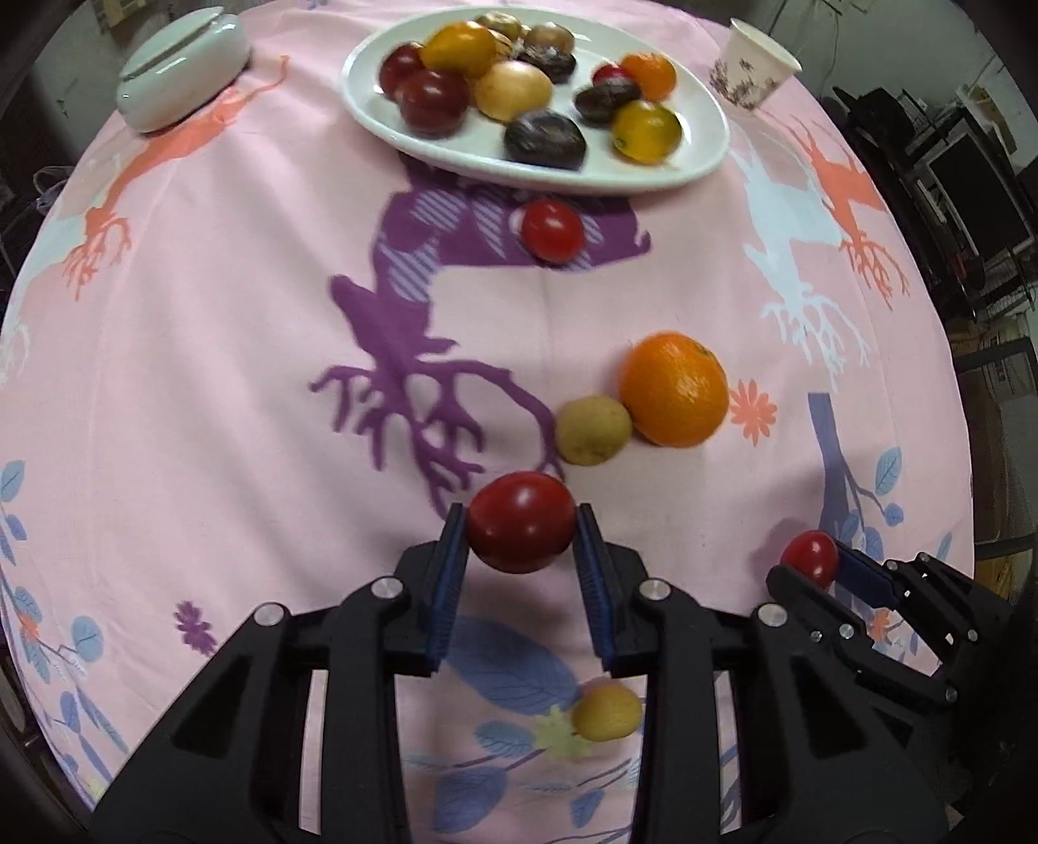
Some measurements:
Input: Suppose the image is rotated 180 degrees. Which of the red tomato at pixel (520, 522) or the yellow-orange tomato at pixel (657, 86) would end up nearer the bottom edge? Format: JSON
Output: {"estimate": "the yellow-orange tomato"}
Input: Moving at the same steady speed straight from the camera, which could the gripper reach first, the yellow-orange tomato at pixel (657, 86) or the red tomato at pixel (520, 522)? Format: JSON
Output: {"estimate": "the red tomato"}
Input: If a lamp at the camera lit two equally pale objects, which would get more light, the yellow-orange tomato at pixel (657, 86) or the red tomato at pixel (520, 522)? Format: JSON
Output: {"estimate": "the red tomato"}
